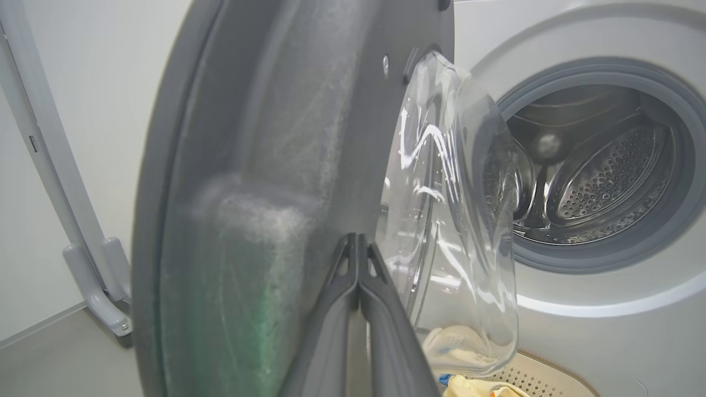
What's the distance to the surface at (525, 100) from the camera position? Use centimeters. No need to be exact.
40 centimeters
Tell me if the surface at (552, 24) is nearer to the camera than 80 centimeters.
Yes
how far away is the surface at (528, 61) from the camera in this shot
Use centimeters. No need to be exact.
37 centimeters
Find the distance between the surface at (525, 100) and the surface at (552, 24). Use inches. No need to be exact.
4 inches
